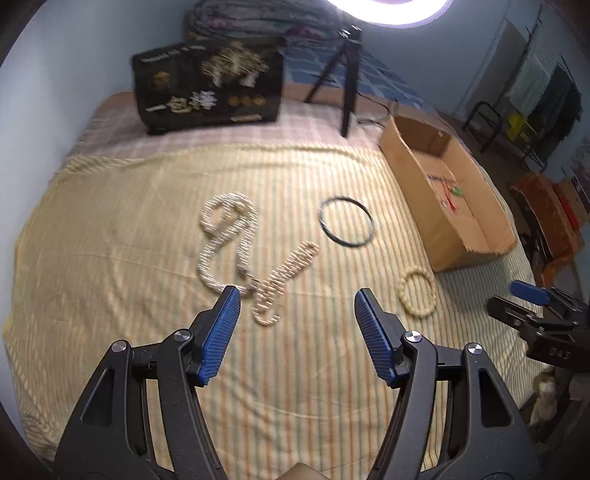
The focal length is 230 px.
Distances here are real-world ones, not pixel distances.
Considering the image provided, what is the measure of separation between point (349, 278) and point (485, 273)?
9.47 inches

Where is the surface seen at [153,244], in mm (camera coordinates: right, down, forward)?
(-148, 12, 204)

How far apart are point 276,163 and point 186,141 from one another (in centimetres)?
14.7

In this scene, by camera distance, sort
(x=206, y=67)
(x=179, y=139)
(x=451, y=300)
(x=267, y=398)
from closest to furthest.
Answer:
(x=267, y=398) → (x=451, y=300) → (x=206, y=67) → (x=179, y=139)

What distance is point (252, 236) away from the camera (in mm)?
232

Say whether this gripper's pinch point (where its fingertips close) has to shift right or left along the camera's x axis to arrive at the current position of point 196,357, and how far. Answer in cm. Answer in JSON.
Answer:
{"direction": "left", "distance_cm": 3.4}

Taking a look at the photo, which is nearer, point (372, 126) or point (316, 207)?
point (316, 207)

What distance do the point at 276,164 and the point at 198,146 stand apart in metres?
0.122

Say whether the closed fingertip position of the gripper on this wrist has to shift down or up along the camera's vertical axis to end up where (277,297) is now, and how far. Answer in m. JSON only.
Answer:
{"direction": "down", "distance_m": 0.025}

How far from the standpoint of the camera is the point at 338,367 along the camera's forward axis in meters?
0.176

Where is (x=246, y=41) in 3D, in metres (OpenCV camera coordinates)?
(-0.068, -0.267, 0.228)

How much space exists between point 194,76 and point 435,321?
0.452 meters

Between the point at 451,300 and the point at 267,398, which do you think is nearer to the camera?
the point at 267,398

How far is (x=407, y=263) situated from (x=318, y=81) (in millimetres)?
358

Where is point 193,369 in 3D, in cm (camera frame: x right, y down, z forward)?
(-3.4, 4.5, 6.0)

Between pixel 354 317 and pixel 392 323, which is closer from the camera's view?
pixel 392 323

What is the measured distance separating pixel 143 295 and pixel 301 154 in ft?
0.866

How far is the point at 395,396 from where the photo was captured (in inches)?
6.44

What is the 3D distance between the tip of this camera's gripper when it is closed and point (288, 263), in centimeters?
9.1

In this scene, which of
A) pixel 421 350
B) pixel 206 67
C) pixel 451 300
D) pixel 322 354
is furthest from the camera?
pixel 206 67

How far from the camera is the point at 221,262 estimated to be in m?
0.211

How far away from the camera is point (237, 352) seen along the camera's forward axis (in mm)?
171

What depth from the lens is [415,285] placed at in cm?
22.9

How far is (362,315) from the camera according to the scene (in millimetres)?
100

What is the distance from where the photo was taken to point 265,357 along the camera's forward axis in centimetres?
17.3

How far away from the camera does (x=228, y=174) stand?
0.881 feet

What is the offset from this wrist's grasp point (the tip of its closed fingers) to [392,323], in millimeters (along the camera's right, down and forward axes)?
(40, 2, -48)
